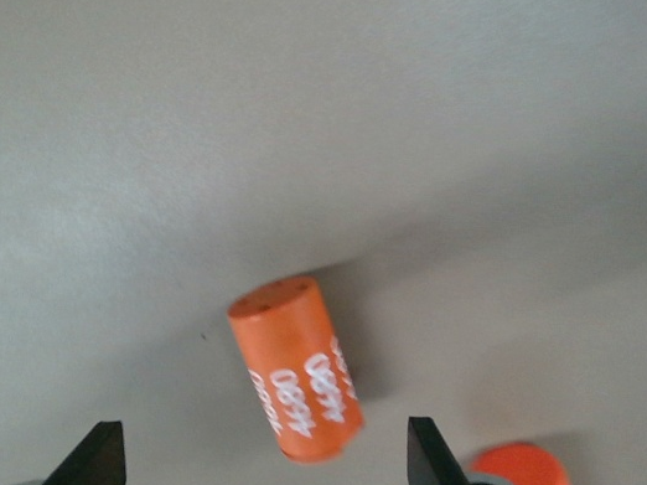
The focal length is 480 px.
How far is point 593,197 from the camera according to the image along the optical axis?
8.83 inches

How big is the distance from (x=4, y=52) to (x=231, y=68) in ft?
0.378

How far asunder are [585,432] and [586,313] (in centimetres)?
6.7

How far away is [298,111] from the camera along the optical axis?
22.5 cm

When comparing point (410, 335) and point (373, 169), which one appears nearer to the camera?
point (373, 169)

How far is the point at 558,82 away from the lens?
213mm

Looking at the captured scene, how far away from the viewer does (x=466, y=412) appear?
0.258m

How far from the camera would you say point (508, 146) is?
22.2 centimetres

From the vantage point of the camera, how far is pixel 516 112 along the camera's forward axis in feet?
0.714

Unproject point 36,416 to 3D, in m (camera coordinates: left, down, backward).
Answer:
(0.177, 0.107, -0.284)

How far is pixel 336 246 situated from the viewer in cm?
24.1

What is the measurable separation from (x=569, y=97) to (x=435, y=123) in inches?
2.26

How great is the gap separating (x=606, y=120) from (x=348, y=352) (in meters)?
0.162

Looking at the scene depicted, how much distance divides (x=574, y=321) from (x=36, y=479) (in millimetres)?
332

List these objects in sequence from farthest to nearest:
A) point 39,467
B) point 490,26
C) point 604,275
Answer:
1. point 39,467
2. point 604,275
3. point 490,26

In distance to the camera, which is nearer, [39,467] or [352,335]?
[352,335]

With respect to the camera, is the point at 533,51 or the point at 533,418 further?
the point at 533,418

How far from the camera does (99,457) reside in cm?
12.8

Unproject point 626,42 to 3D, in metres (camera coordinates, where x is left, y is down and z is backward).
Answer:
(-0.127, -0.084, -0.207)

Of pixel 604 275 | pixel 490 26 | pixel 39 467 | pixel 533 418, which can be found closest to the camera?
pixel 490 26

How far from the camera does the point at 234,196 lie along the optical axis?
0.781 feet

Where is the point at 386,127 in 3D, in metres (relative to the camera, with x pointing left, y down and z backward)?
(-0.029, -0.053, -0.224)

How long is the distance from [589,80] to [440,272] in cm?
10.5
